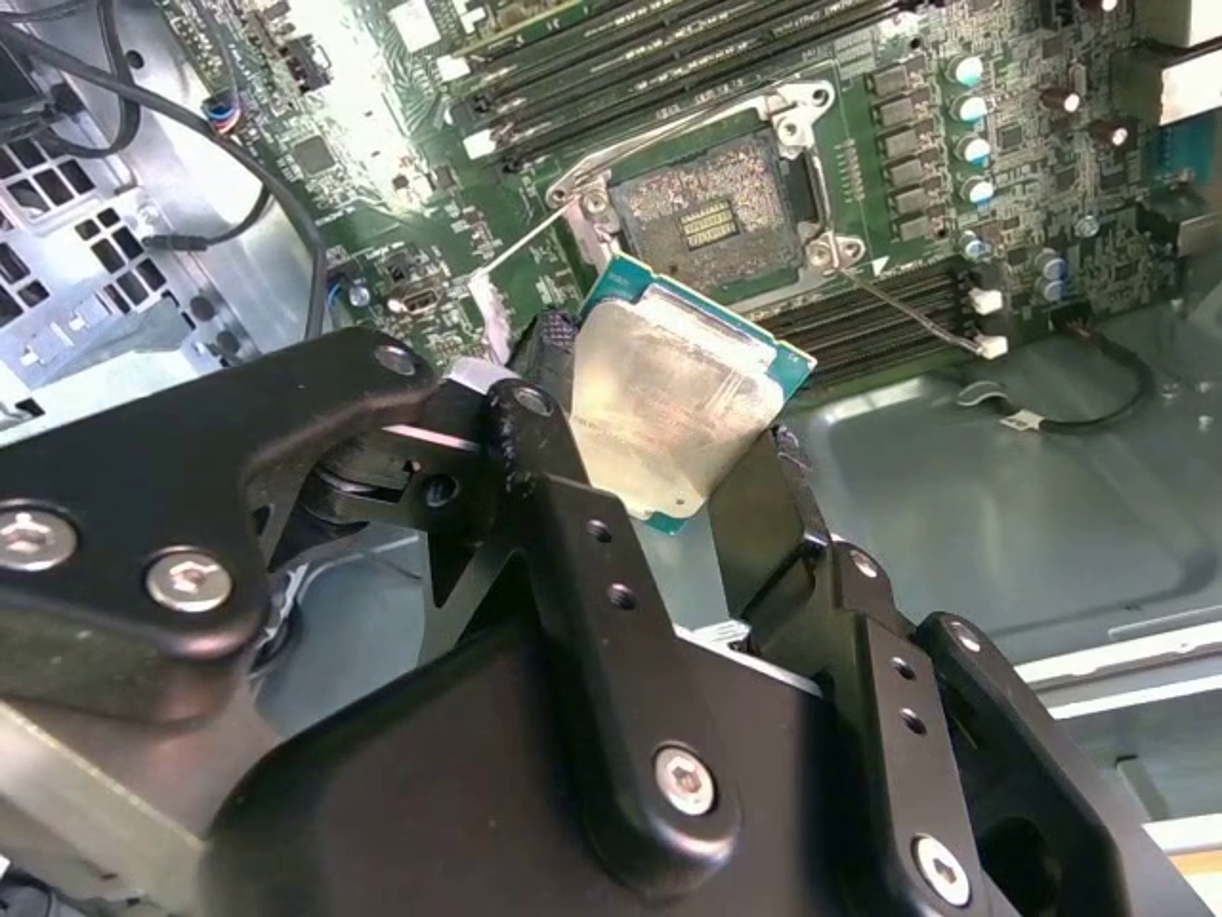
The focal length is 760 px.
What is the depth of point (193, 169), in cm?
27.9
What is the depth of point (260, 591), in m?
0.064
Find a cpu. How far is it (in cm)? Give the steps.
Pixel: (669, 392)
Edge pixels: (572, 352), (745, 446)
Size in pixels = sqrt((745 - 572)^2 + (446 - 352)^2) = 197 px
Physical size ≈ 4.0 cm
Distance = focal length * physical size / size in pixels = 760 * 4.0 / 197 = 15.4 cm
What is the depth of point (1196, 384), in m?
0.244
